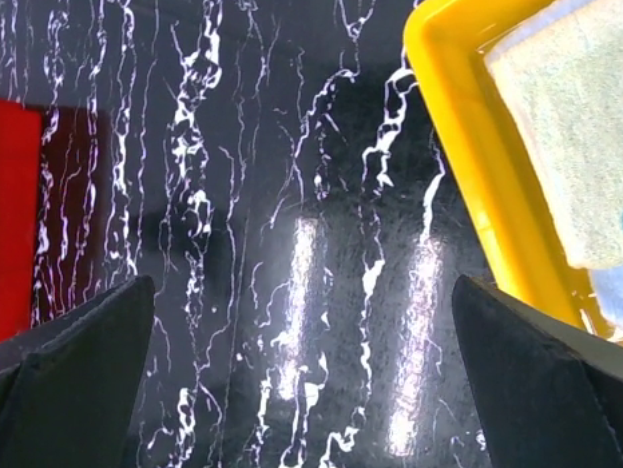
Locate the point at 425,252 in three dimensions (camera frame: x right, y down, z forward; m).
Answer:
(0.076, 0.012, 0.348)

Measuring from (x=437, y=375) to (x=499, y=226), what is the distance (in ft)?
0.432

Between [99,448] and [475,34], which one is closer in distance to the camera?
[99,448]

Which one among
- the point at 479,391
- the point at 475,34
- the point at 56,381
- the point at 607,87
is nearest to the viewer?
the point at 56,381

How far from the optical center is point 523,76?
0.844 ft

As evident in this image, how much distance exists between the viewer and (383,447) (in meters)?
0.375

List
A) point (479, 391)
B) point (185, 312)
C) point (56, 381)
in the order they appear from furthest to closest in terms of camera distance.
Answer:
point (185, 312)
point (479, 391)
point (56, 381)

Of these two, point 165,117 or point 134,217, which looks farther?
point 134,217

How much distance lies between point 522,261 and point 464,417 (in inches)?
5.17

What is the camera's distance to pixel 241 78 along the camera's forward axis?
0.442m

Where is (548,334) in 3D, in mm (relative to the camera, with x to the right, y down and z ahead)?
(44, 19, 98)

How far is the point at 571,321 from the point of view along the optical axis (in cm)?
26.4

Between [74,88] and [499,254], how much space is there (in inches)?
21.23

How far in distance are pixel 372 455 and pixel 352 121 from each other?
0.242m

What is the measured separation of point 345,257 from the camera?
386 millimetres

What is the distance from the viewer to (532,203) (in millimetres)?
275

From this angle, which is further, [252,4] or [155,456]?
[155,456]

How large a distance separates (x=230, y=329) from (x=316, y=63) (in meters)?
0.237

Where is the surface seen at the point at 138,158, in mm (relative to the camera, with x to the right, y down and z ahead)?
(-178, -78, 535)

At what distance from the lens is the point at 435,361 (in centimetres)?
34.8

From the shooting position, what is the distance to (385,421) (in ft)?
1.221

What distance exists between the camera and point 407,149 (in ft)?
1.156

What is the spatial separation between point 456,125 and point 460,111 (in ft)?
0.035
